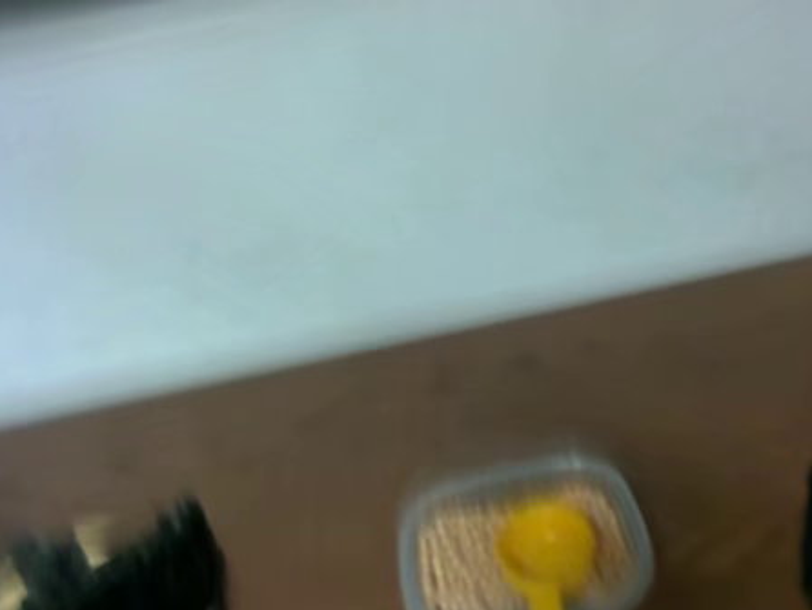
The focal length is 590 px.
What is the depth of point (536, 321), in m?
0.673
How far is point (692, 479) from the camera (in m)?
0.479
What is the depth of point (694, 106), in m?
0.592
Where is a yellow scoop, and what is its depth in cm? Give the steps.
Pixel: (548, 536)
Edges: (507, 578), (587, 578)
Apparent span = 587 - 507 = 80 px
Physical span ≈ 5.0 cm
Distance from the camera = focal length · physical span / apparent span = 590 · 5.0 / 80 = 36.9 cm
